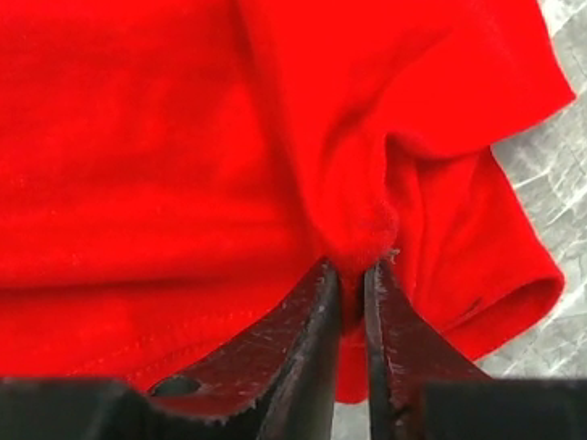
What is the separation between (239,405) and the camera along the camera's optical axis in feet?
0.233

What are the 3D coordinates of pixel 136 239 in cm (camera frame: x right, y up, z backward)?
(-3.9, -0.5, -16.7)

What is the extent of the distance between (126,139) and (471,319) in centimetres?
10.6

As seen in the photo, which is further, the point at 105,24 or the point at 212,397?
the point at 105,24

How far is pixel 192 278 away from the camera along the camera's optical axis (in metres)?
0.172

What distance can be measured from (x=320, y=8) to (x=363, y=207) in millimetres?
51

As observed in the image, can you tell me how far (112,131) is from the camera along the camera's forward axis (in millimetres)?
163

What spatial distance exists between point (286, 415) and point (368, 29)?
0.104 m

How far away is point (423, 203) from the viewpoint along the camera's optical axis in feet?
0.549

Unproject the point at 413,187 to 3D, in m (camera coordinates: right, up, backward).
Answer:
(0.032, 0.009, -0.165)

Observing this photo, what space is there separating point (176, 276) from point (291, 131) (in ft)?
0.159

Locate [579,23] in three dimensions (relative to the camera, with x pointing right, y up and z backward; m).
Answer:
(0.097, 0.067, -0.201)

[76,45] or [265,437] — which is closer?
[265,437]

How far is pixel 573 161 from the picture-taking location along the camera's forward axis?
207 mm

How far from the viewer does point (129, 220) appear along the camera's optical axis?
0.547ft

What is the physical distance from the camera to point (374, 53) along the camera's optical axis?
0.160m

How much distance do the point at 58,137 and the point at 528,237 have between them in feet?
0.419

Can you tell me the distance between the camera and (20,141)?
16.1 cm

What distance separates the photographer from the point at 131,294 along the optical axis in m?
0.171

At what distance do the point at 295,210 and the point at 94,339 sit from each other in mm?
61

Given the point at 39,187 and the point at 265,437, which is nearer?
the point at 265,437
